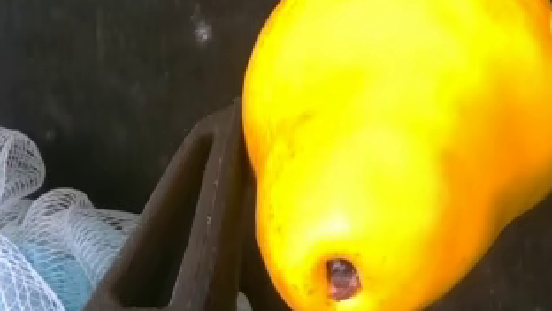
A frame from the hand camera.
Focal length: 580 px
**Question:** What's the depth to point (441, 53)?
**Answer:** 89 mm.

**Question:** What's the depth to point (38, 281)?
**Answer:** 115 mm.

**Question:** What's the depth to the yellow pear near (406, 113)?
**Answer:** 85 mm.

